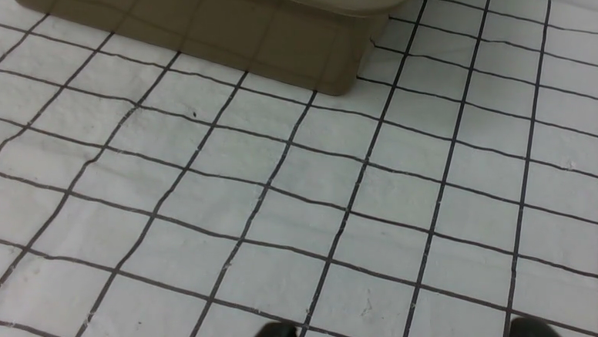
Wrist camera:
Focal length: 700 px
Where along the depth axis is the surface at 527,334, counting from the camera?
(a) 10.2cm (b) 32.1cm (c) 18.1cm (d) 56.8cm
(a) 10.2cm
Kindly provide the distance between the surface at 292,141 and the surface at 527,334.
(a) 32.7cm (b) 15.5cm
(a) 32.7cm
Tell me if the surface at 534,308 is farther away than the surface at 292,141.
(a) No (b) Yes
(a) No
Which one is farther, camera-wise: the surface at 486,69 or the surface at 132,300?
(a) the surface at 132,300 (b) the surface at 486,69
(b) the surface at 486,69
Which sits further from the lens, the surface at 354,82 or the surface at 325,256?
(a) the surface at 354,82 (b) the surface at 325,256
(a) the surface at 354,82
